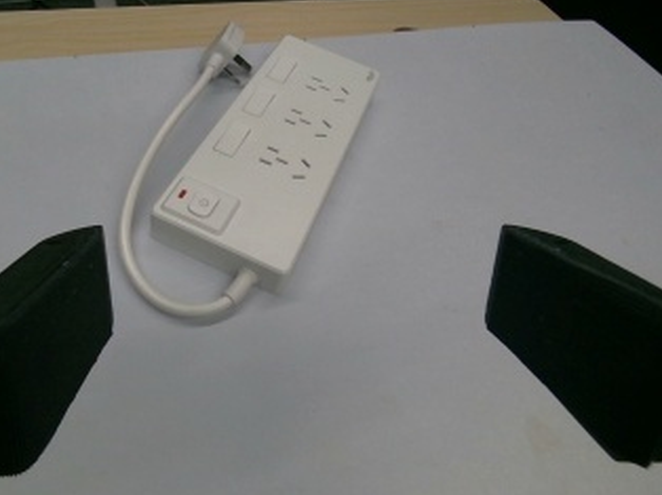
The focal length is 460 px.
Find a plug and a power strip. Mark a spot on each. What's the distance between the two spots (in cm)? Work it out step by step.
Plug: at (222, 60), depth ≈ 34.6 cm
Power strip: at (237, 207), depth ≈ 26.8 cm
Difference in the image plane ≈ 12.0 cm
Depth difference = 34.6 − 26.8 = 7.8 cm
Distance = √(difference in the image plane² + depth difference²) = √(12.0² + 7.8²) = 14.3 cm
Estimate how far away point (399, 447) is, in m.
0.23
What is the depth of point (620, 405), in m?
0.07
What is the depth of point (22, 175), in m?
0.28
